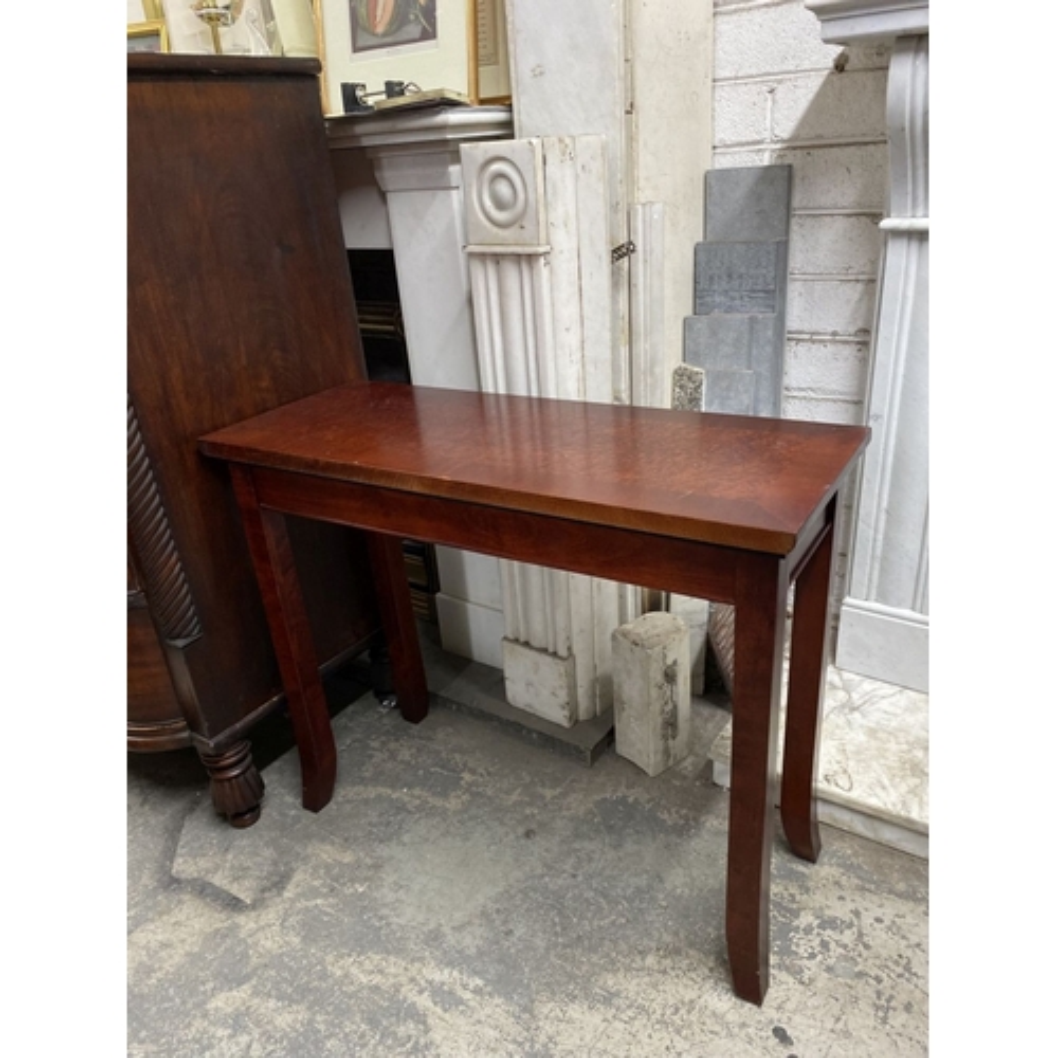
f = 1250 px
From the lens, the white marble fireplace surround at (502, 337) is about 2.21 m away.
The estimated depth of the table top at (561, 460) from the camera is 1.77 m.
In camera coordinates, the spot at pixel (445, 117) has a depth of 2.11 m.
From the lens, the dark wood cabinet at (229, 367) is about 2.07 m away.
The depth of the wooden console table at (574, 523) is 1.69 m.
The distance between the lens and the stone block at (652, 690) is 2.26 m.
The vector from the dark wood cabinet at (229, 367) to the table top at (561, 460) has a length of 0.64 m.
